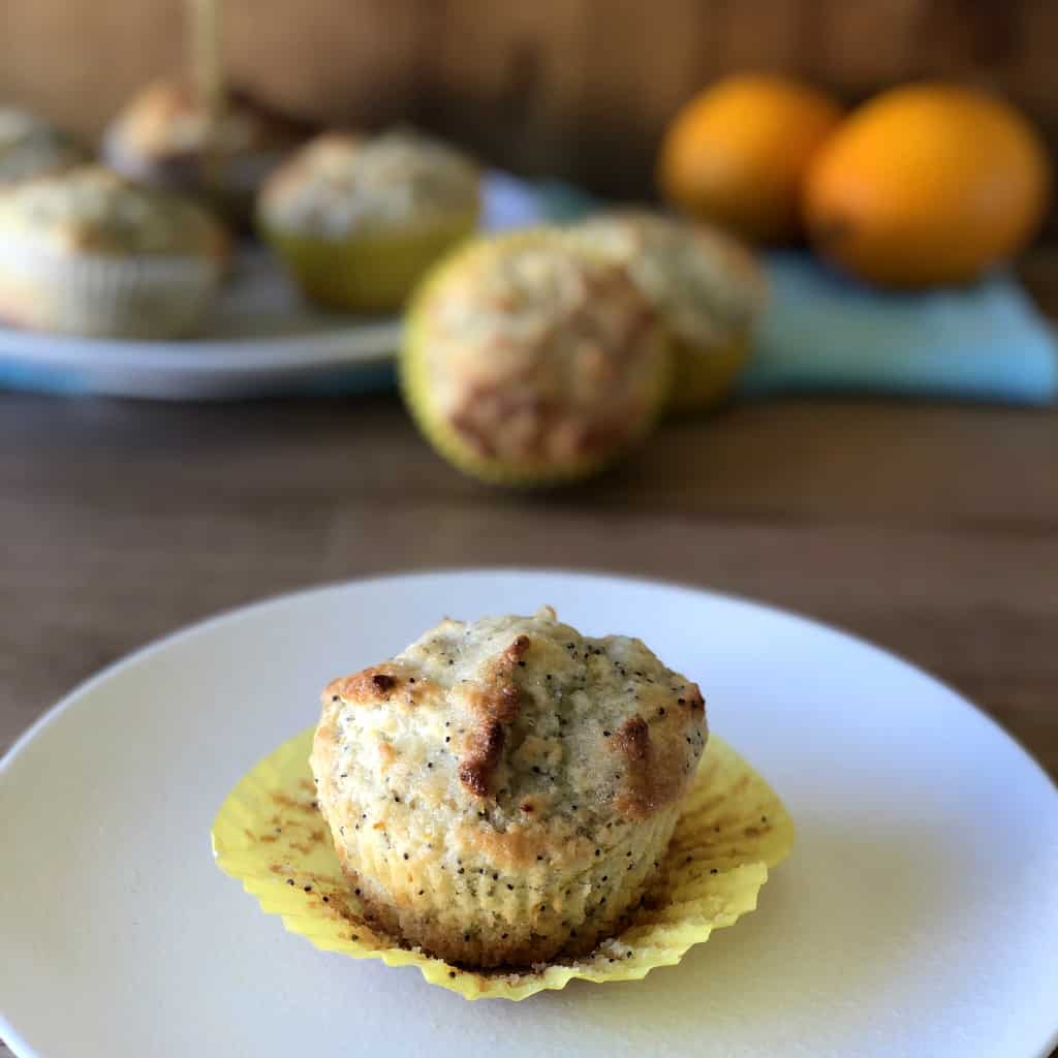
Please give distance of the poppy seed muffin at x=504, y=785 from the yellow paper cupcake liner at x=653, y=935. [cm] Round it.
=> 4 cm.
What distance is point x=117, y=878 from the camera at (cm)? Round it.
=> 36 cm.
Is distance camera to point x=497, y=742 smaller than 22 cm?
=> No.
